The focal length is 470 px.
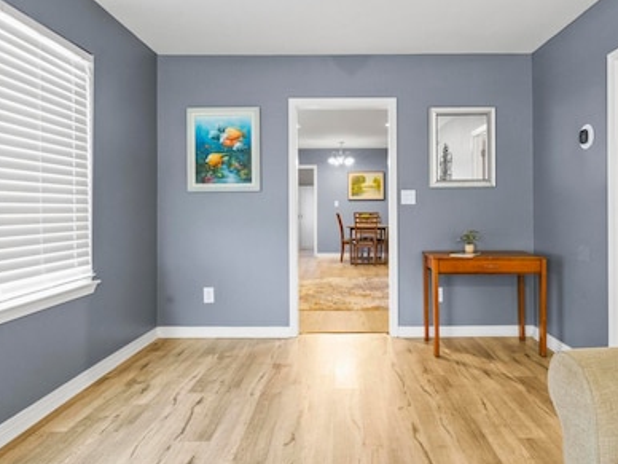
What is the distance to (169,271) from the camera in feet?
12.8

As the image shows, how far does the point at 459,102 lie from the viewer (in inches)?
144

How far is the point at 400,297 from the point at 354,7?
7.23 feet

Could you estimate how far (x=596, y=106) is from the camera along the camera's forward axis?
8.75 feet

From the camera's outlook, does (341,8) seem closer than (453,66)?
Yes

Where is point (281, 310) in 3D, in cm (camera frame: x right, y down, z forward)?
(-21, 62, 386)

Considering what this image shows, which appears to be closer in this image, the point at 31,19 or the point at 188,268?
the point at 31,19

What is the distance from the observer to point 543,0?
2.63 meters

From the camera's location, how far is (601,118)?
2626 millimetres

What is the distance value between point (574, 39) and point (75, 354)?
3627 millimetres

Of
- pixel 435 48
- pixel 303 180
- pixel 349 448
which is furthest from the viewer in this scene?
pixel 303 180

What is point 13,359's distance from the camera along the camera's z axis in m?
2.28

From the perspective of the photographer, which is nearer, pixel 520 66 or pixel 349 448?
pixel 349 448

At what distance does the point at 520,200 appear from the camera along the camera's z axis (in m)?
3.69

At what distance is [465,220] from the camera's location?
373 centimetres

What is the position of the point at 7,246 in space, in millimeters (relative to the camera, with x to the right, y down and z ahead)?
(-1355, 56, 2245)

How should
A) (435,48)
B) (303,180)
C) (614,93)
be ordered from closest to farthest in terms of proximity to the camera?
(614,93), (435,48), (303,180)

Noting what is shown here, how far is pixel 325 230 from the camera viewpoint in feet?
32.0

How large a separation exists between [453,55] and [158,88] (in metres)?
2.41

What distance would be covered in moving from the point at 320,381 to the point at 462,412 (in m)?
0.86

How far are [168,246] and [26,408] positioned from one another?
1.69 metres

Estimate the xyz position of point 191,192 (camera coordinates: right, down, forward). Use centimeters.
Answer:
(-93, -33, 386)

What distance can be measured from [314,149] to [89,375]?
7274mm
